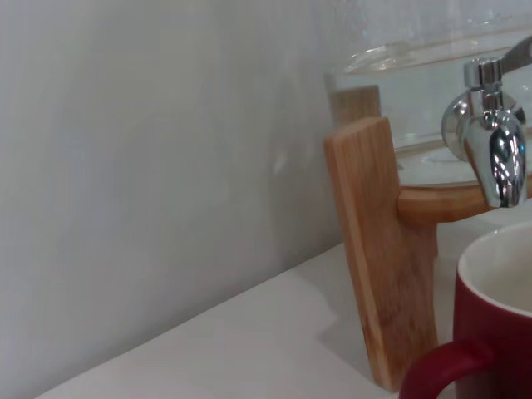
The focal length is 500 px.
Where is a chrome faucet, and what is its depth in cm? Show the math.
Position in the image: (492, 150)
Opposite edges: (442, 119), (524, 123)
Apparent span = √((524 − 442)² + (123 − 119)²) = 82 px
Actual span ≈ 3.4 cm
Depth = focal length × actual span / apparent span = 500 × 3.4 / 82 = 20.7 cm
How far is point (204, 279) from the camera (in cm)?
40.3
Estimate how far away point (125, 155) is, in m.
0.352
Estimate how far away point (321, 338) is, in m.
0.329
